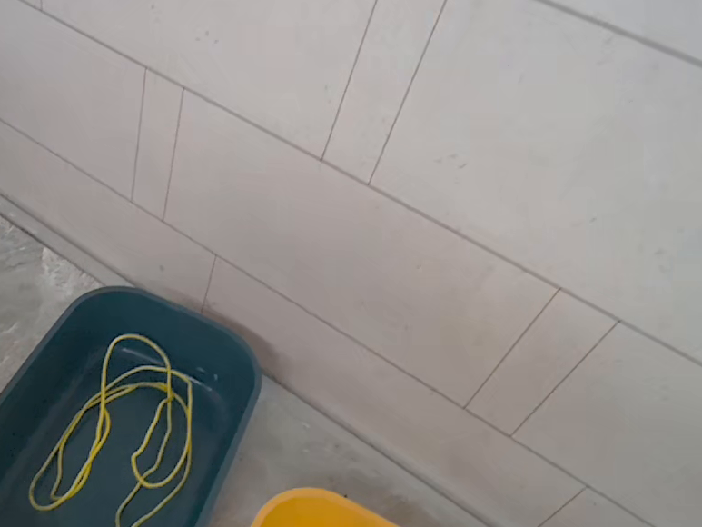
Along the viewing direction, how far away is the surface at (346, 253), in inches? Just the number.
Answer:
19.4
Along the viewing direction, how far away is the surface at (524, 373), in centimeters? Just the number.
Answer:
48.1
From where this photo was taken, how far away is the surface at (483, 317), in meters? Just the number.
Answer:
0.473
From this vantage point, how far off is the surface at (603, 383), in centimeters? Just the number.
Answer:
46.2
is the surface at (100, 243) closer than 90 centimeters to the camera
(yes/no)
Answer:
yes
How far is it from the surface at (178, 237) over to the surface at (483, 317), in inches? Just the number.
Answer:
10.5
